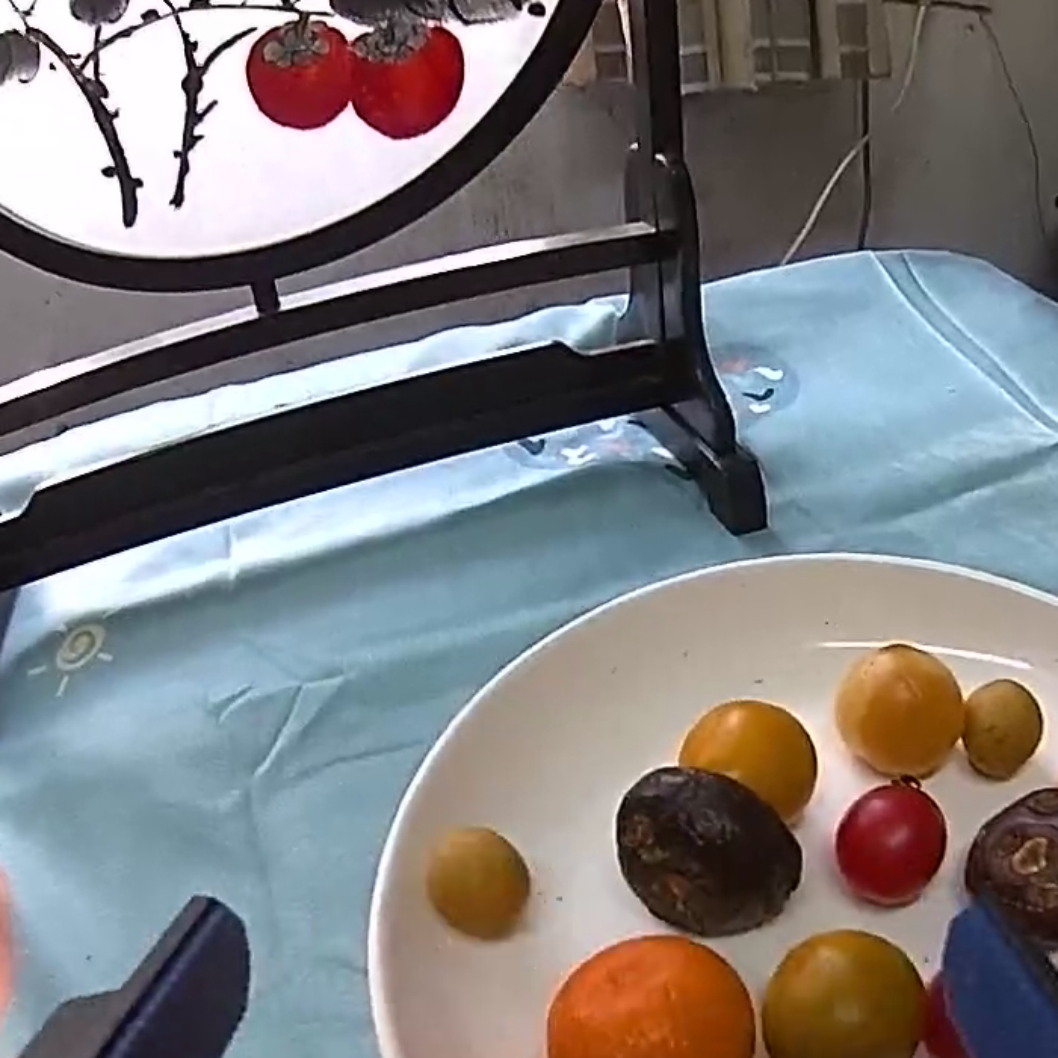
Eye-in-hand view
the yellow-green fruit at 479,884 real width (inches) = 1.1
